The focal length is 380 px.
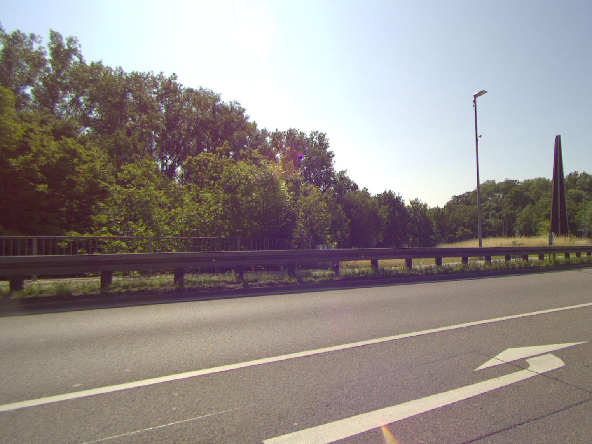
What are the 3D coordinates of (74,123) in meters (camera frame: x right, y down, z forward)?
(-12.27, -5.24, 22.39)

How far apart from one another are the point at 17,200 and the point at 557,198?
46.8 m

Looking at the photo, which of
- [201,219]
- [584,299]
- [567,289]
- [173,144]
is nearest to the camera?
[584,299]

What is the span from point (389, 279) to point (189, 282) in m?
5.08

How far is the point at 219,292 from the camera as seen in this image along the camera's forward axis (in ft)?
25.9

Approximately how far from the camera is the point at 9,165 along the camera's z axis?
44.8 ft

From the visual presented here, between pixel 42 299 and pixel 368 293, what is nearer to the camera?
pixel 42 299

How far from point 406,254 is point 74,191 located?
13953 mm

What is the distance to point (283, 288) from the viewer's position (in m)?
8.53

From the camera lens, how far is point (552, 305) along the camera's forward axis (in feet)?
24.7

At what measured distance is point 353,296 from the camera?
8.07m

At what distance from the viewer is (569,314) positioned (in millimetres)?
6765

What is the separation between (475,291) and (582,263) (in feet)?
35.8

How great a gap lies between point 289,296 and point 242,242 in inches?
181

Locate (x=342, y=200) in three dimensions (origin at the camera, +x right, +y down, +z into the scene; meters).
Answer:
(9.47, -4.25, 77.36)

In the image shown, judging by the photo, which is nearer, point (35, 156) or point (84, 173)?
point (35, 156)

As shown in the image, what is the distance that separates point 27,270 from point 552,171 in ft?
156

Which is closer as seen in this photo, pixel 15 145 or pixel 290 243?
pixel 290 243

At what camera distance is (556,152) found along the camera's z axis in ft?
132

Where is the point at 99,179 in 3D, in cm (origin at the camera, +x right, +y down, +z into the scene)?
(-903, -189, 1847)

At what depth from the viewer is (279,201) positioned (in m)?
13.1

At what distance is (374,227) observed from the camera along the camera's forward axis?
256ft

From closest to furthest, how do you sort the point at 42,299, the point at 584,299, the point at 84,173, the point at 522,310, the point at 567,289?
the point at 42,299 < the point at 522,310 < the point at 584,299 < the point at 567,289 < the point at 84,173
